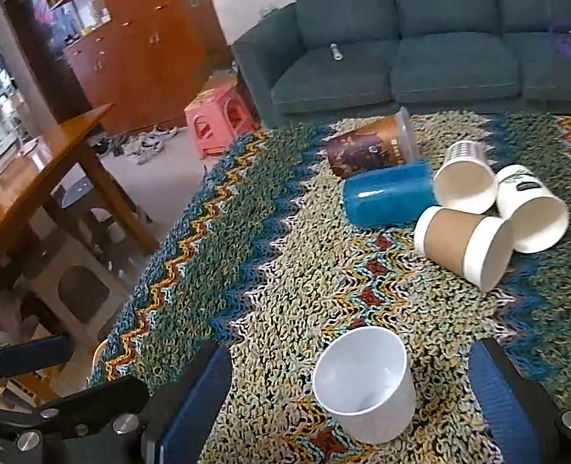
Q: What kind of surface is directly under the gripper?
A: It is a surface covered in a multicoloured zigzag and speckled pattern.
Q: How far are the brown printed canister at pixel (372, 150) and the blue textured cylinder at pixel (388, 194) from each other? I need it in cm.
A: 8.7cm.
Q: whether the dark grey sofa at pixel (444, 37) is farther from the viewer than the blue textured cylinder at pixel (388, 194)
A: Yep.
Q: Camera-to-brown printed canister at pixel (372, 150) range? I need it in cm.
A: 45.9cm.
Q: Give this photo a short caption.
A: Robot gripper above assorted cups
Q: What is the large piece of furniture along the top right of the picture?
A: A dark grey-green sofa
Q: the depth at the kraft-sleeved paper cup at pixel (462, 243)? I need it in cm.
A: 30.4cm.
